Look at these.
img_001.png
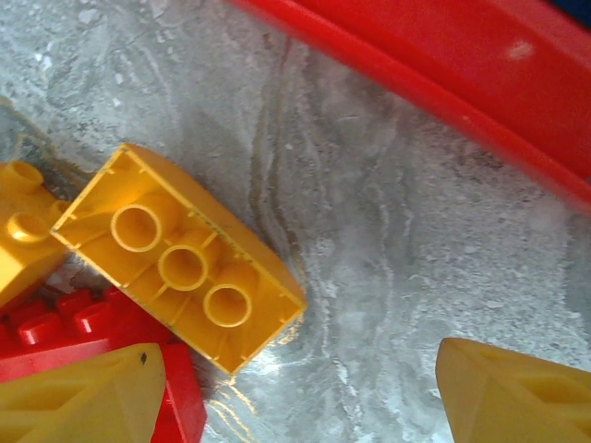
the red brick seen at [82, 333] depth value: 4 inches.
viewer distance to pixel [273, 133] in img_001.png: 4 inches.
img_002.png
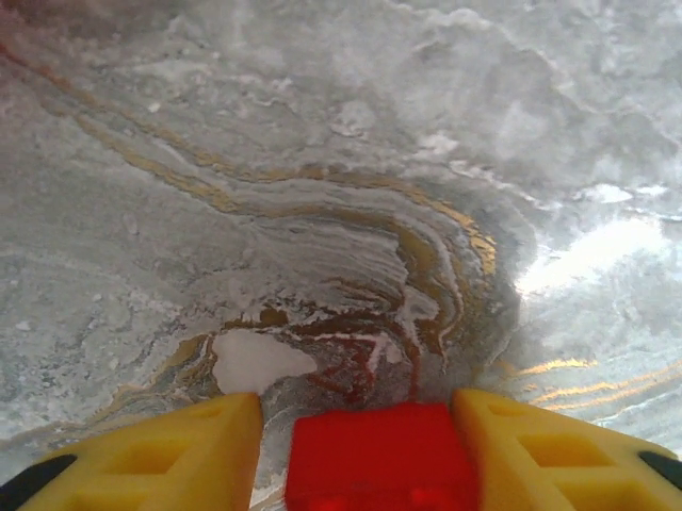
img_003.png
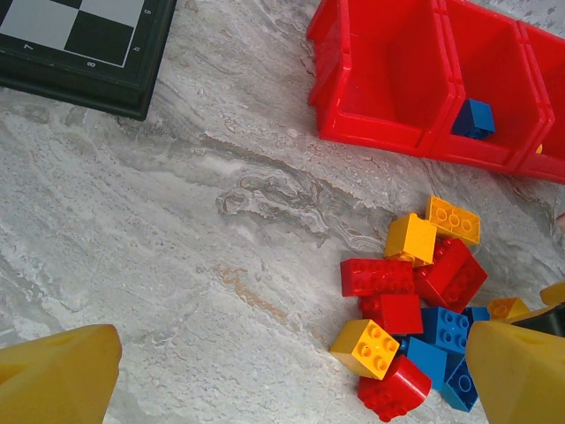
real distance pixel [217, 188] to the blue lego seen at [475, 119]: 12 inches.
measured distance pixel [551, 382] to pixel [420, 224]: 11 inches.
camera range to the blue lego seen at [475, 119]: 15 inches.
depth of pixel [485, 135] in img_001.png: 3 inches.
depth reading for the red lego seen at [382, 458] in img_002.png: 3 inches.
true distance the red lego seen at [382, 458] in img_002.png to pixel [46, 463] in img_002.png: 2 inches.
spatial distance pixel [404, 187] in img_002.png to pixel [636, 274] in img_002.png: 2 inches.
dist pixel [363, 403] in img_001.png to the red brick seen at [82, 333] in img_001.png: 4 inches.
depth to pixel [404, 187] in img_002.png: 3 inches.
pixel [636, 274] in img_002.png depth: 3 inches.
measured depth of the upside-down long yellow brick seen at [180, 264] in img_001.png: 4 inches.
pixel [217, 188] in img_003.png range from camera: 12 inches.
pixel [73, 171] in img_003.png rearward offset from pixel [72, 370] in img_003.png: 7 inches.
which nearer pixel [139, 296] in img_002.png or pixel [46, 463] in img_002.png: Pixel [46, 463] in img_002.png.
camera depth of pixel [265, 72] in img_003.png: 14 inches.
